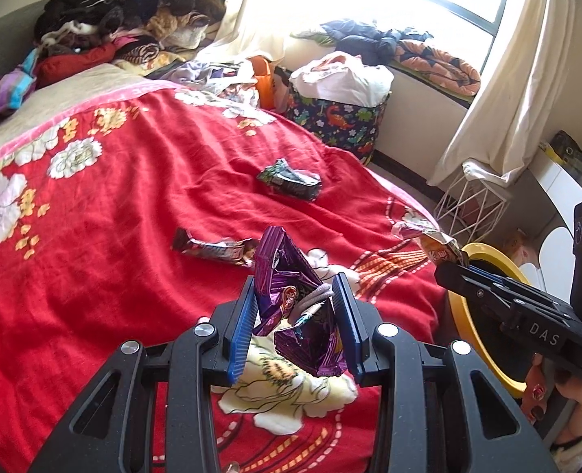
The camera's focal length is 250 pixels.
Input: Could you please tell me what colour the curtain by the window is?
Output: The curtain by the window is a creamy off-white.
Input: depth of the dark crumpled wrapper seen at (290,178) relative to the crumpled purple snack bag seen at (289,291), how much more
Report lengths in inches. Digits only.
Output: 8.0
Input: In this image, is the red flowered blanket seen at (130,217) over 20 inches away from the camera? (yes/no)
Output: No.
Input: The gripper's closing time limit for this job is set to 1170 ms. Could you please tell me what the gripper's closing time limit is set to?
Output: It is 1170 ms.
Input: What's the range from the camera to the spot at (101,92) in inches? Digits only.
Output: 20.8
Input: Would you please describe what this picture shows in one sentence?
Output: A gripper holds a shiny purple wrapper above a red floral bedspread with other wrappers around, while a second robotic arm, piles of clothes and a yellow-rimmed bin are visible nearby.
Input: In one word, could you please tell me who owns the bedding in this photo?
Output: Unknown
